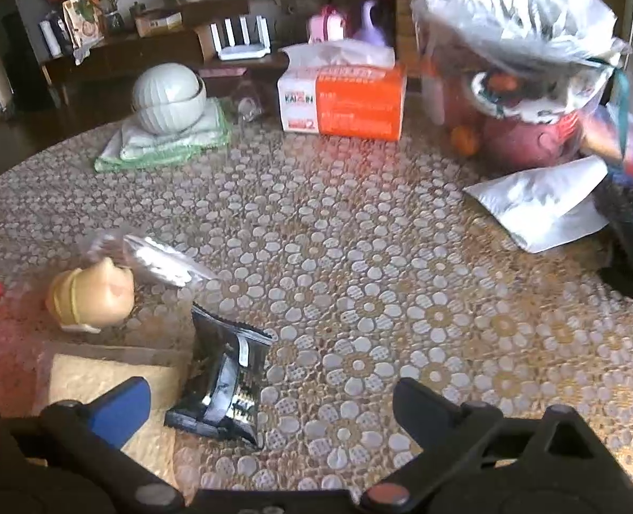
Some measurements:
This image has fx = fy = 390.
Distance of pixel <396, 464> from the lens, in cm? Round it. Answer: 19
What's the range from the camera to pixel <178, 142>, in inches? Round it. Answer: 17
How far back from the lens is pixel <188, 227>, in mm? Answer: 336
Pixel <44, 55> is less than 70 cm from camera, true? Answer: No
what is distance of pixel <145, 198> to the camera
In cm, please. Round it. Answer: 37
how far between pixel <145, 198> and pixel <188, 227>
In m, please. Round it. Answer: 0.08
